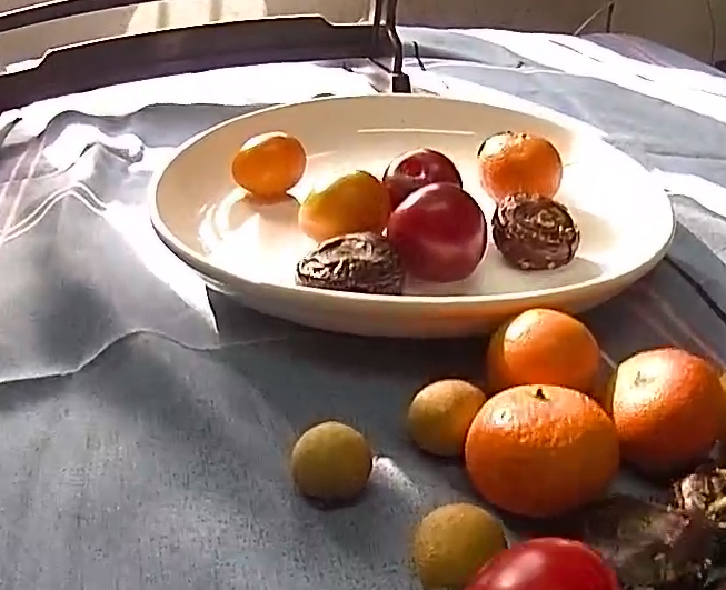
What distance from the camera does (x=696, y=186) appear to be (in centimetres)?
44.1

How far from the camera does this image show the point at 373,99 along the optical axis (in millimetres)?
439

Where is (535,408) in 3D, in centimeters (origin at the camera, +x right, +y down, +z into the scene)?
(4.8, 3.2, 18.5)

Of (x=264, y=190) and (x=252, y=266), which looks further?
(x=264, y=190)

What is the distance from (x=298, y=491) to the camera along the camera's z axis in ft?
0.662

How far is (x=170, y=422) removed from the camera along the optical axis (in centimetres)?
22.5

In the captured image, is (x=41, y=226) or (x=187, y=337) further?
(x=41, y=226)

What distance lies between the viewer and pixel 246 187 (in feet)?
1.179

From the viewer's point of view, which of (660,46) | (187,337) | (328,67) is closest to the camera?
(187,337)

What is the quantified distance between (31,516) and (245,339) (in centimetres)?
10.9

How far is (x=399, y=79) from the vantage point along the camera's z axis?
55.4 cm

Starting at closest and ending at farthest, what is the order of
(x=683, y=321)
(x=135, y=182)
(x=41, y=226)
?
(x=683, y=321)
(x=41, y=226)
(x=135, y=182)

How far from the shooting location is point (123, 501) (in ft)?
0.654

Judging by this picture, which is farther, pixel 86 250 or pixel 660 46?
pixel 660 46

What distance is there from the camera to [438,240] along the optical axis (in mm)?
277

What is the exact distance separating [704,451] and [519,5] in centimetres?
121.6

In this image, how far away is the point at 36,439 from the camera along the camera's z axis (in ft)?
0.735

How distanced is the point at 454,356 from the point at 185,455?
0.353 ft

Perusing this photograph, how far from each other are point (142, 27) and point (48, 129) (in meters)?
0.776

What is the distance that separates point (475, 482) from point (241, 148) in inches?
9.33

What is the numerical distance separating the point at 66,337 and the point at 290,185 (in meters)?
0.146

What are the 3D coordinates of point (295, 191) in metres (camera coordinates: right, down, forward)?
(-0.039, -0.057, 0.375)

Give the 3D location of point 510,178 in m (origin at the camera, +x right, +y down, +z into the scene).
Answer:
(0.074, -0.062, 0.347)
